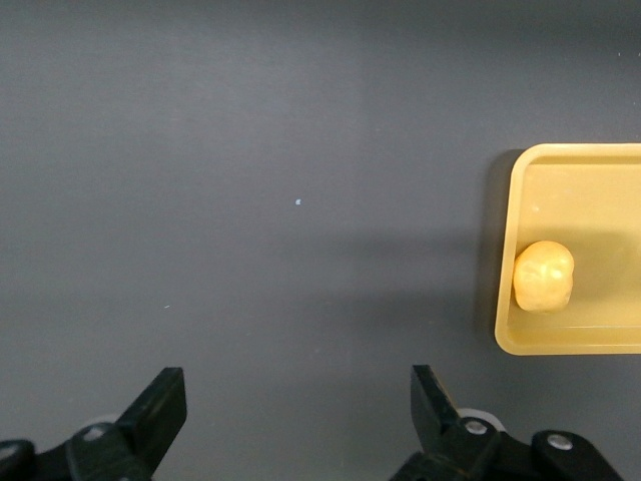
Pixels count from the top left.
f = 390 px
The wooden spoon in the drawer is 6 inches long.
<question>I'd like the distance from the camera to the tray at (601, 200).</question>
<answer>47.5 centimeters</answer>
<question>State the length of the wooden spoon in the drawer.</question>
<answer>The wooden spoon in the drawer is 6 inches long.</answer>
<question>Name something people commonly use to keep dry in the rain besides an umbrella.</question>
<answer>A raincoat.</answer>
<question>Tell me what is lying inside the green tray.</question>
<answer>The tray is yellow, not green; it holds a rounded yellow object.</answer>
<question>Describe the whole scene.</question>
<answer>A plain grey surface fills most of the view, with a few tiny pale specks on it. At the right edge is a shallow yellow tray, partly cut off, holding a rounded yellow object that looks like a potato. Two black gripper fingers reach in from the bottom edge.</answer>
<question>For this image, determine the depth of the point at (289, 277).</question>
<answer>49.3 centimeters</answer>
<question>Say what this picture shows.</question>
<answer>It shows a grey surface seen from a gripper's camera, with a lumpy yellow item lying in a yellow tray at the right.</answer>
